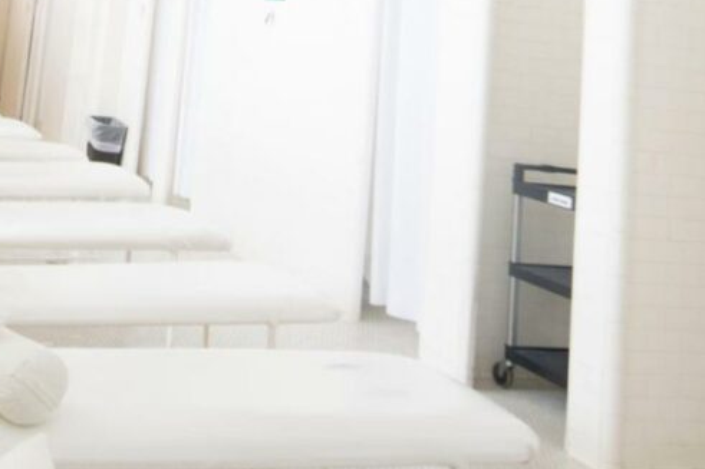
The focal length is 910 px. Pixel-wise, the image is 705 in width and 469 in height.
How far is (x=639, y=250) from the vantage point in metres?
3.03

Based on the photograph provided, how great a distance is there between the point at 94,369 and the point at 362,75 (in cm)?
277

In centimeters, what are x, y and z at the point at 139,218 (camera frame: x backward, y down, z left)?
(-386, -7, 93)

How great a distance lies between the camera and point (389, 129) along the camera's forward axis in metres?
4.49

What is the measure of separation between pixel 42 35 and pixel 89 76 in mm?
1617

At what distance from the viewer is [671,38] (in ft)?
10.1

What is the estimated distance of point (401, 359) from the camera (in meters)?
2.41

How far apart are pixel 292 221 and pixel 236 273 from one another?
181cm

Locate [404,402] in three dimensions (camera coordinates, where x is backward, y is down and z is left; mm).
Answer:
(-2013, 365, -108)

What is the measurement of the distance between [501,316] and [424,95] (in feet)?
3.70

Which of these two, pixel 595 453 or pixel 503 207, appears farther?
pixel 503 207

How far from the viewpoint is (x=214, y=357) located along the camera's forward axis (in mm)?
2241

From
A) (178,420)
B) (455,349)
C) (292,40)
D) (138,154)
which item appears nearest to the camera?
(178,420)

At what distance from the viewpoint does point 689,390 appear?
3164mm

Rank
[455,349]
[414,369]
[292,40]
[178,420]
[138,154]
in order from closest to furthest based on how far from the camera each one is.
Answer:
[178,420]
[414,369]
[455,349]
[292,40]
[138,154]

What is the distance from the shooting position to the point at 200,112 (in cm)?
583

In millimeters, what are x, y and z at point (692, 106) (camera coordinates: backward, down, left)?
(-3104, -423, -1108)

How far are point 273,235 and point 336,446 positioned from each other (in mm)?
3269

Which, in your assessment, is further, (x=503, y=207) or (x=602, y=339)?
(x=503, y=207)

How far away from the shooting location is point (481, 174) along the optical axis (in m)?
3.76

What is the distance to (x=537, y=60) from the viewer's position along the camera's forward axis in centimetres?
401

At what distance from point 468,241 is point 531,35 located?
97 cm
